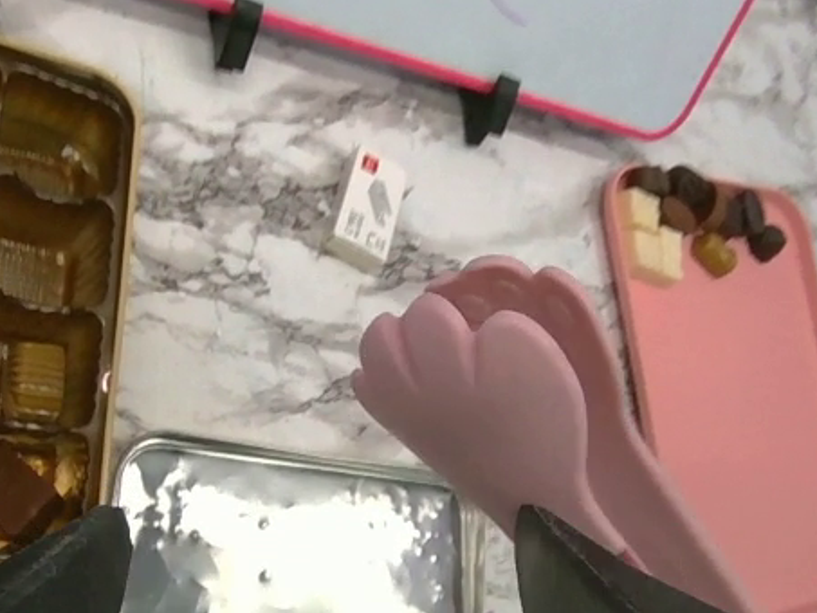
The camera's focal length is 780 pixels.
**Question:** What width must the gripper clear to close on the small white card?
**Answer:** 0.033 metres

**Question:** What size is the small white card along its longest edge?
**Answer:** 0.056 metres

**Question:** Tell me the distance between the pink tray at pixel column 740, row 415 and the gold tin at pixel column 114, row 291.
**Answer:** 0.431 metres

